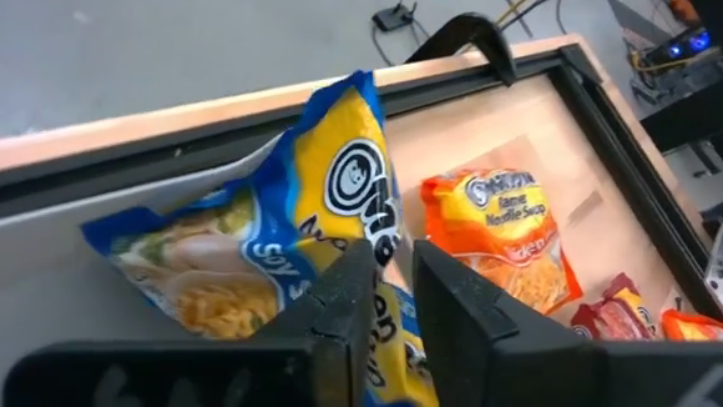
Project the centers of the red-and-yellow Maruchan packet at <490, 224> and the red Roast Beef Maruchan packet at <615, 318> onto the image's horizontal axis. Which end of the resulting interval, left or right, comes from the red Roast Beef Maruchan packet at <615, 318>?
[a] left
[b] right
[b] right

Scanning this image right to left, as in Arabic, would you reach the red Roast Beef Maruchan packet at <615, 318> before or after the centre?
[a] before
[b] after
[a] before

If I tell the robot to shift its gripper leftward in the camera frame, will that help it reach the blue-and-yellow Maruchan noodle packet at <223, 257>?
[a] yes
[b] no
[a] yes

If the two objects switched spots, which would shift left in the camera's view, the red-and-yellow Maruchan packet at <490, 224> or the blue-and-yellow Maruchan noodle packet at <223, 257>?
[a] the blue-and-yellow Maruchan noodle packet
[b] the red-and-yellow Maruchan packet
[b] the red-and-yellow Maruchan packet

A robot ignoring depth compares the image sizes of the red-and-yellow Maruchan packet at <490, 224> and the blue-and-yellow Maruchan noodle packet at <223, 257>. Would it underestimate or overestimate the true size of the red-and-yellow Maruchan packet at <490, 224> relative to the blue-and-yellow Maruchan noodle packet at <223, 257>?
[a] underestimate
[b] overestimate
[a] underestimate

